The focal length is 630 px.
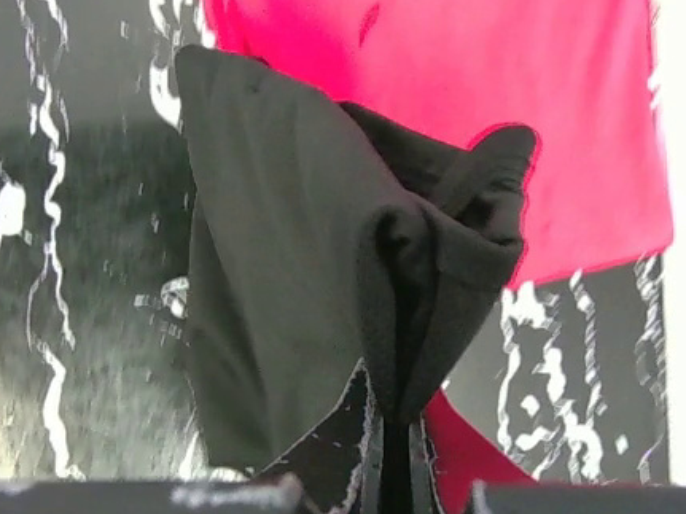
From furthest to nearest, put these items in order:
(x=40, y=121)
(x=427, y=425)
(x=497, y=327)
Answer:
(x=497, y=327) → (x=40, y=121) → (x=427, y=425)

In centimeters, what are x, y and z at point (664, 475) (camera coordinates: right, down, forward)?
(20.6, 14.0, 37.4)

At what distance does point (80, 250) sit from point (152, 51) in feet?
0.335

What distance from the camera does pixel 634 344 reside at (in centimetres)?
36.7

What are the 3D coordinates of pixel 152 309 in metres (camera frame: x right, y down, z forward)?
(-0.094, 0.026, 0.319)

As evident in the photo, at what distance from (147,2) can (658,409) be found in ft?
1.211

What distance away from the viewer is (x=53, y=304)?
31.1 cm

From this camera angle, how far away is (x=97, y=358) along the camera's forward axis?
315mm

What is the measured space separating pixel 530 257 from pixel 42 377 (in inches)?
10.02

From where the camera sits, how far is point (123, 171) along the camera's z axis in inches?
12.41

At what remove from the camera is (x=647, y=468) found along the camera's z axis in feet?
1.217

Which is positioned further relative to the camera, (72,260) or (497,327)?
(497,327)

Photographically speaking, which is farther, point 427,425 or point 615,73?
point 615,73

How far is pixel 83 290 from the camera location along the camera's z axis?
313mm

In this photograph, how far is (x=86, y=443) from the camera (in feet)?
1.033

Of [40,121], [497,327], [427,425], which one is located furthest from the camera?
[497,327]

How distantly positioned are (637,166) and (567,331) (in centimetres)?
10.2

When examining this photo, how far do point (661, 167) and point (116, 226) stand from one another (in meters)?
0.289

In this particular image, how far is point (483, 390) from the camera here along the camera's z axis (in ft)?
1.149

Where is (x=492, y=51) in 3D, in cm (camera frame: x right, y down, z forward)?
(7.5, -10.3, 31.2)

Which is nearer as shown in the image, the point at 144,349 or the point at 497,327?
the point at 144,349

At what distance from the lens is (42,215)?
30.9cm
